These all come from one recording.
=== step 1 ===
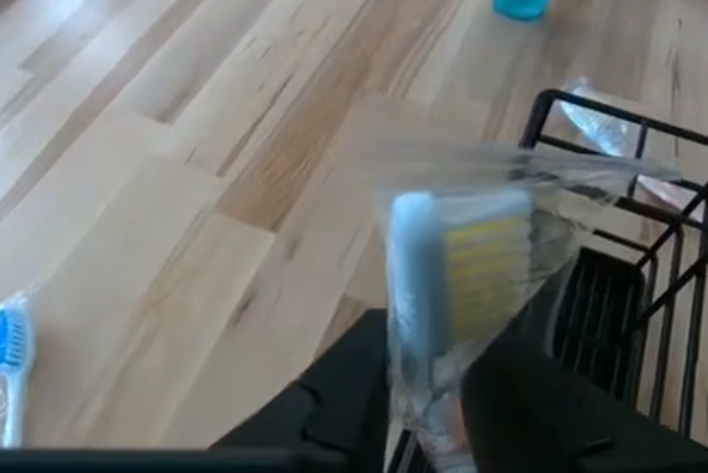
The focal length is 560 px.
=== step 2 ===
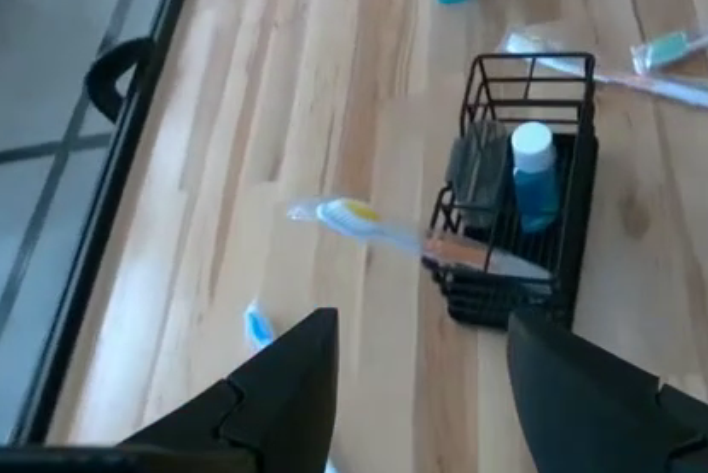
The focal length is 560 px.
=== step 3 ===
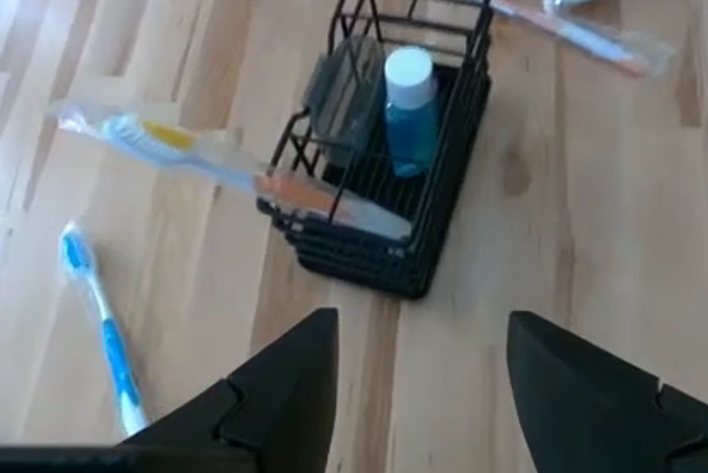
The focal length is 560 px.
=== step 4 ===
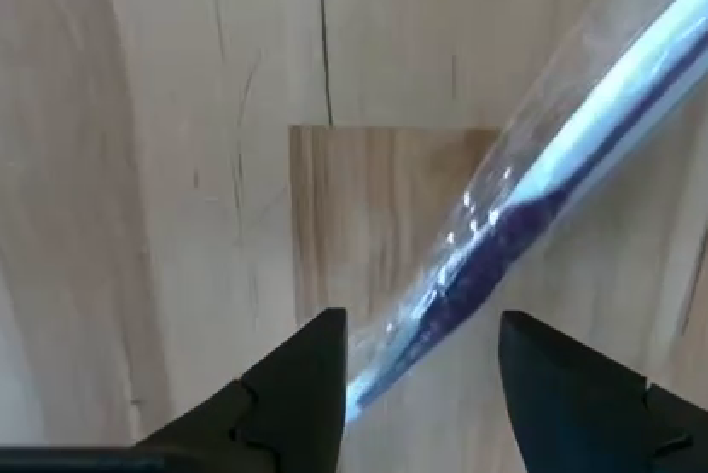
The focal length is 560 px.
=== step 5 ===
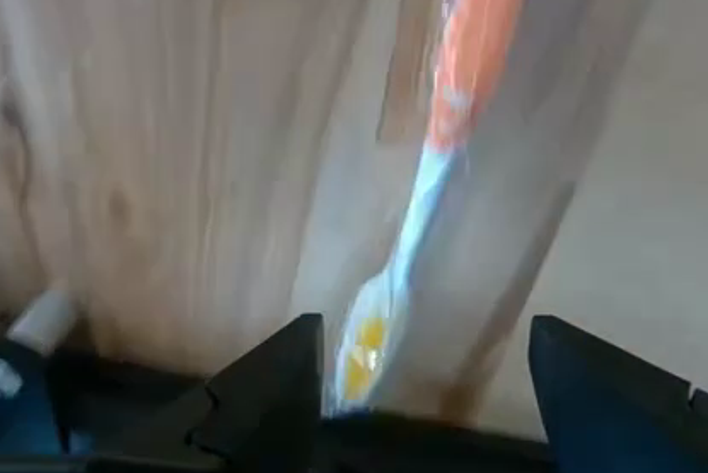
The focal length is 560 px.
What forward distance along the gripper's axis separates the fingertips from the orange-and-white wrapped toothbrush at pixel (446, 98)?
roughly 16 mm
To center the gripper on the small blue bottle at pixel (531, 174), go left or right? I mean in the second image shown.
right
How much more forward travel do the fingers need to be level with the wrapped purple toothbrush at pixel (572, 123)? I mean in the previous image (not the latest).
roughly 11 mm
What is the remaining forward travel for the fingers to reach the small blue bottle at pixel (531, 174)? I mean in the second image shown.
roughly 229 mm
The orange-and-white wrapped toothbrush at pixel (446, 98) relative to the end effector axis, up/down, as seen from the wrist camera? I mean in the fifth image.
46 mm up
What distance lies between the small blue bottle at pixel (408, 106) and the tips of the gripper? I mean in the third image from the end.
roughly 185 mm
